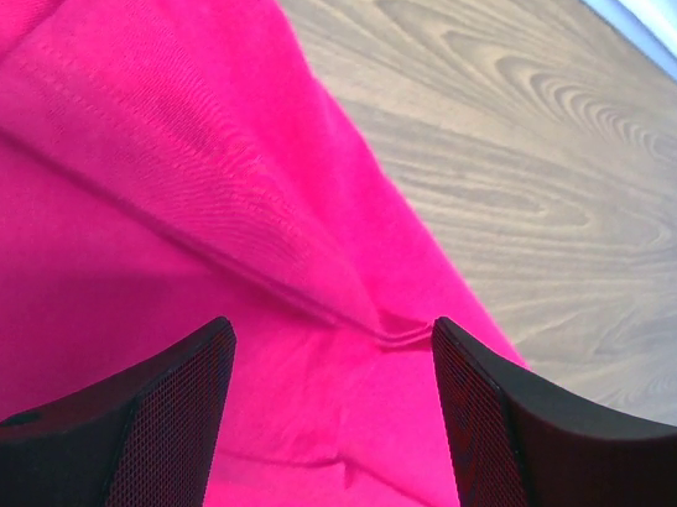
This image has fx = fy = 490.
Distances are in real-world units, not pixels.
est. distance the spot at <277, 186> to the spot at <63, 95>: 0.068 m
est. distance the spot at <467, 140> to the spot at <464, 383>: 0.188 m
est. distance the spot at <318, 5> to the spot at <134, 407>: 0.175 m
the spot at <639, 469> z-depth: 0.045 m
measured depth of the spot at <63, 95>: 0.135 m
